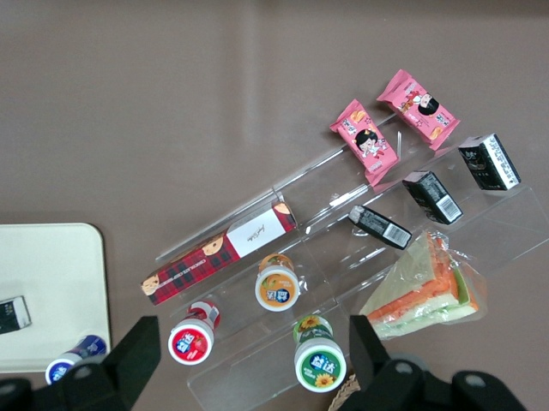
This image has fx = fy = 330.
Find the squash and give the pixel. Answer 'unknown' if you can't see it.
unknown
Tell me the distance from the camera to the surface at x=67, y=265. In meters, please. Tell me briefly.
Somewhere near 0.575 metres.
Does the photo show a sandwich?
yes
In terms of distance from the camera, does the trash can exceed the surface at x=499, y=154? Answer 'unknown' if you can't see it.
unknown
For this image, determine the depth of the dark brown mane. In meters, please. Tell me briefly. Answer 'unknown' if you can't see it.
unknown
